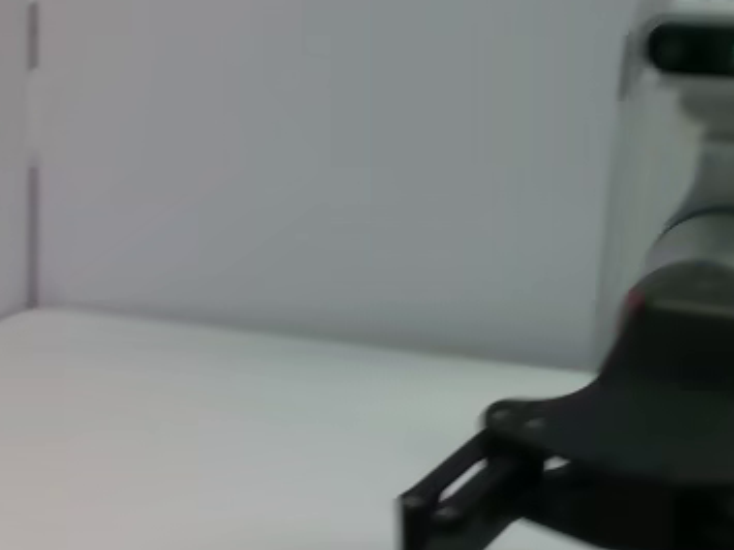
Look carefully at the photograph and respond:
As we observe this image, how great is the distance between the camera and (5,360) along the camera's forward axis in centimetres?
81.2

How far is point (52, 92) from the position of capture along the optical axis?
0.87 meters

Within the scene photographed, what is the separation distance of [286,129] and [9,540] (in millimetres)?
375

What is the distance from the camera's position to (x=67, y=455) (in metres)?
0.66

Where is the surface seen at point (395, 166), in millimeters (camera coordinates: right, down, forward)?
(19, -73, 848)

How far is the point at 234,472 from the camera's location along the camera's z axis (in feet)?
2.12

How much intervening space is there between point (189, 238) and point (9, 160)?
0.427ft

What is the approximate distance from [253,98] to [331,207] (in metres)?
0.09

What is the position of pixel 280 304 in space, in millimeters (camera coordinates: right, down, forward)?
(-60, 21, 879)

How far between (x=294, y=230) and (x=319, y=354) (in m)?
0.09

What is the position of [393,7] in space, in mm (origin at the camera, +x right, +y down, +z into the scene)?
(18, -176, 827)

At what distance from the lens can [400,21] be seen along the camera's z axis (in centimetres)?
82.9

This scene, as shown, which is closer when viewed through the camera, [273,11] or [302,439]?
[302,439]

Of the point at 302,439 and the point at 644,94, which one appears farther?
the point at 644,94

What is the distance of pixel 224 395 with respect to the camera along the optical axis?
76.3 centimetres

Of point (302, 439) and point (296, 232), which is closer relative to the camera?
point (302, 439)

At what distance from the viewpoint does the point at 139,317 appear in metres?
0.90

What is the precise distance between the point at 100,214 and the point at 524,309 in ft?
0.98

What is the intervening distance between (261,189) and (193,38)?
0.11 metres

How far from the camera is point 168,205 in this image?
876mm

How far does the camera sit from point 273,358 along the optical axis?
838 mm
